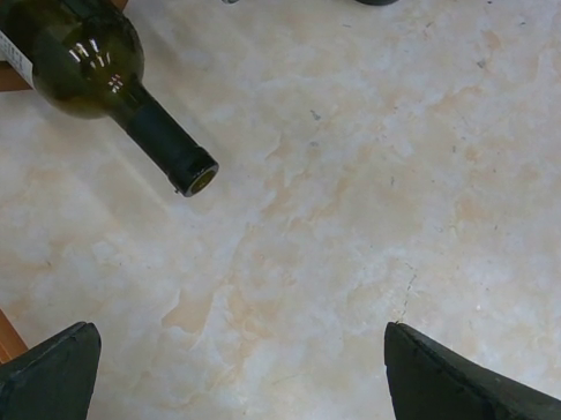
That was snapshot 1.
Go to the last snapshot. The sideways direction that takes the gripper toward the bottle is left.
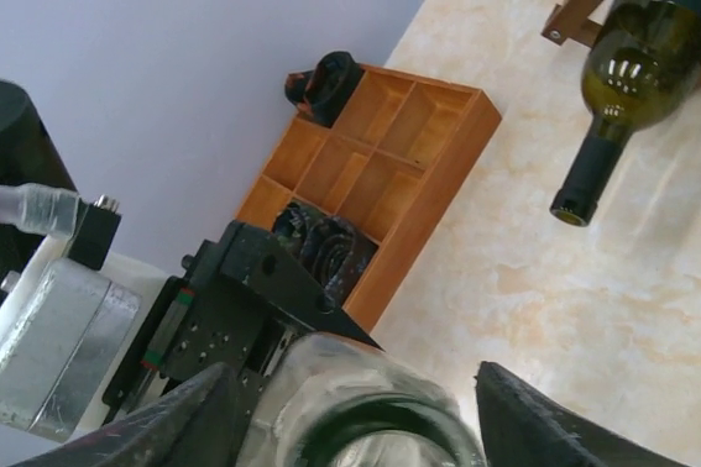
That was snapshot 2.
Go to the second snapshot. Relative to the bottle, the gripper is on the left.
